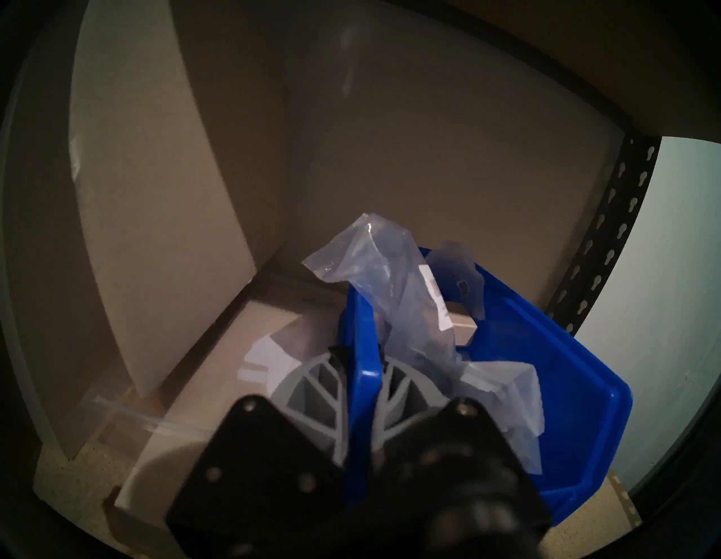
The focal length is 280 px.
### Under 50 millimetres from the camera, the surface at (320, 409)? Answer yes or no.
No.

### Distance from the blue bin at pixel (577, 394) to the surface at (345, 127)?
Approx. 318 millimetres.

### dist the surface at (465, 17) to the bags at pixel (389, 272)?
Approx. 303 millimetres.

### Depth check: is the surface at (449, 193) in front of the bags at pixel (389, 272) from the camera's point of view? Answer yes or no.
No.

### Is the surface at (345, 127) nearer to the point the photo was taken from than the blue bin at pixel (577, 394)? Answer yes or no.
No.

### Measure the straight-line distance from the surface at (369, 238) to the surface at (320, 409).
Approx. 86 millimetres.

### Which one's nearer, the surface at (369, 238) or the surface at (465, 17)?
The surface at (369, 238).

